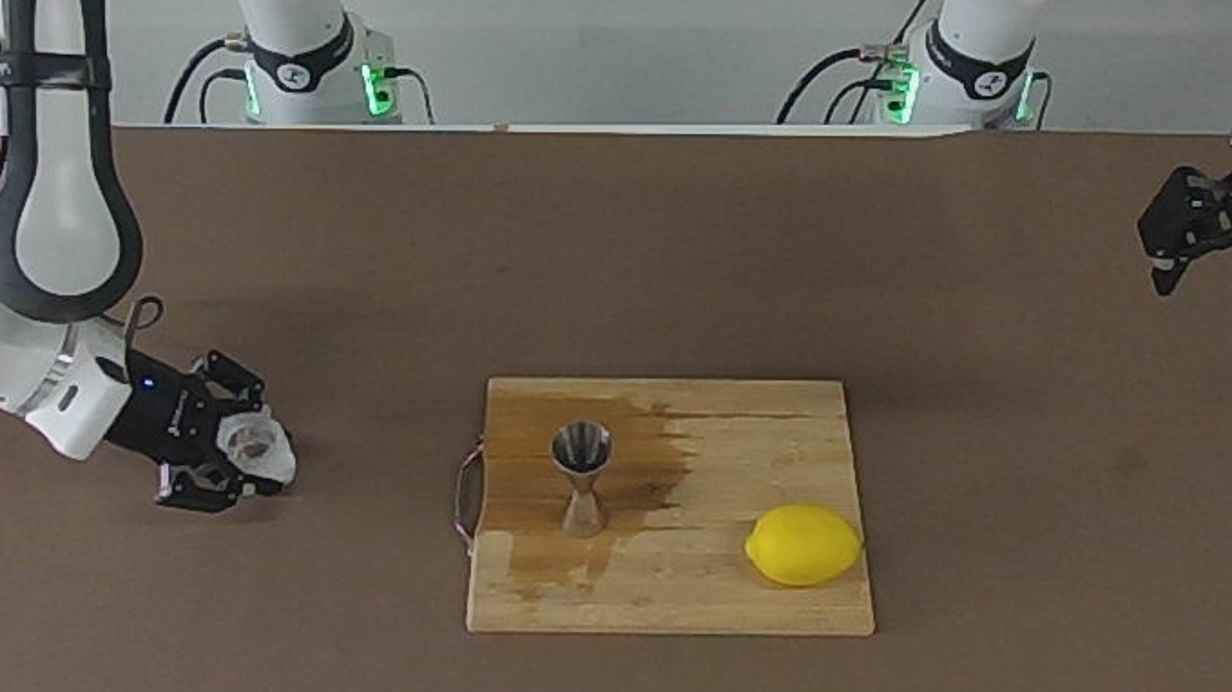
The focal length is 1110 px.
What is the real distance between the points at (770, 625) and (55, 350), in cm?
58.9
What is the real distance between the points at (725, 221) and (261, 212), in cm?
48.8
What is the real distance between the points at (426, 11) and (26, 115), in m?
1.239
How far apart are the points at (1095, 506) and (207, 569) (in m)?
0.763
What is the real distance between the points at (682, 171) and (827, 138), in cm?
17.3
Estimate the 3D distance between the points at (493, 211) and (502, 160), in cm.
7.5
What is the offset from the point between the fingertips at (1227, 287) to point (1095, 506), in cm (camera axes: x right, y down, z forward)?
-0.2, 18.2, 20.7
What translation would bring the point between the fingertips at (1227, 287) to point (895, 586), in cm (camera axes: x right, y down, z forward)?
-18.7, 24.3, 16.6
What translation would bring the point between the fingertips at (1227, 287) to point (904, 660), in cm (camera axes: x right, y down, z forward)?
-18.8, 29.5, 13.2
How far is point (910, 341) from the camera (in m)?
1.081
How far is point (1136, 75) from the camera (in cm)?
202.7
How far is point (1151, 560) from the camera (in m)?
0.946
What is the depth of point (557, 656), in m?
0.893
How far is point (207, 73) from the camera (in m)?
1.437
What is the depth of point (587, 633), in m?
0.898
